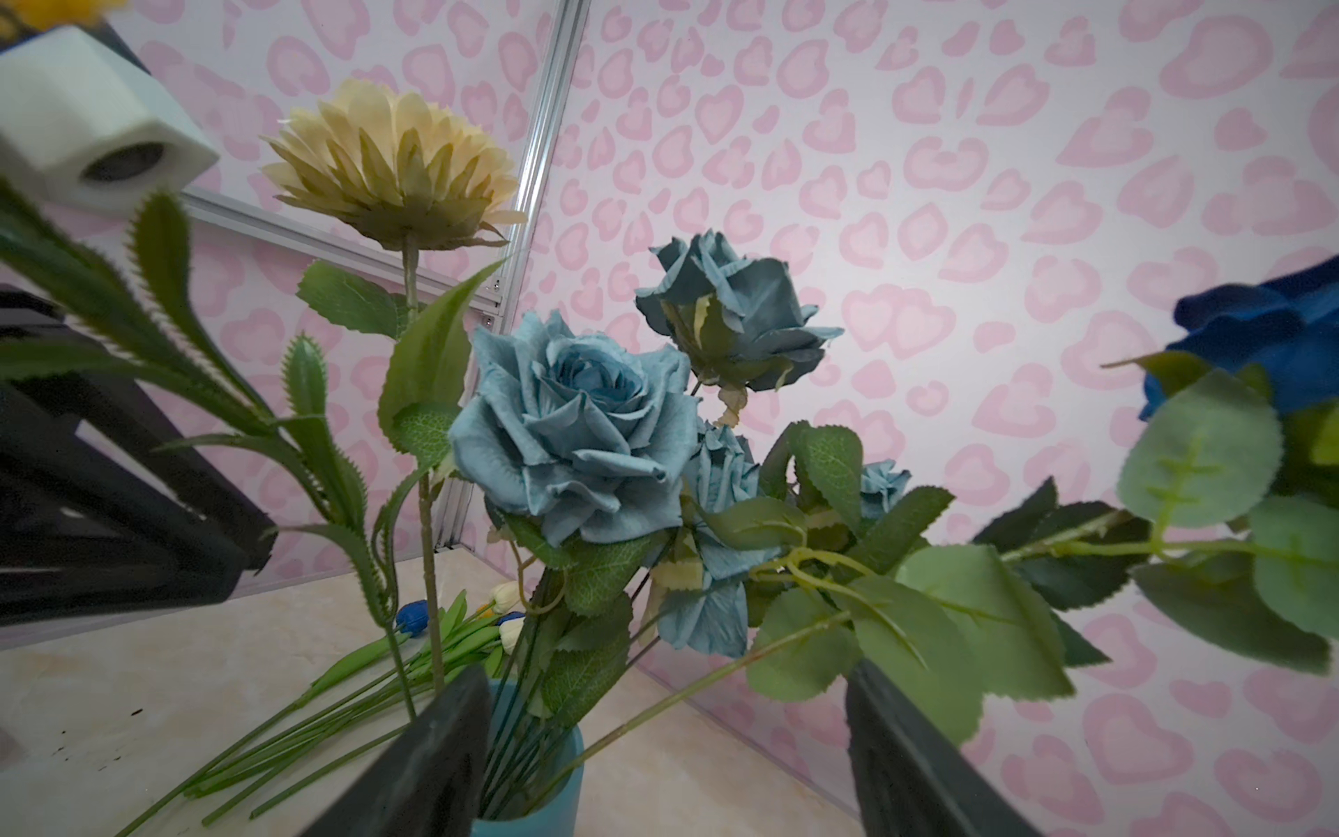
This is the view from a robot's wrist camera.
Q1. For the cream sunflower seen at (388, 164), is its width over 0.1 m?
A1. no

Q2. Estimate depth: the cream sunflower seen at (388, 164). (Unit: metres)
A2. 0.188

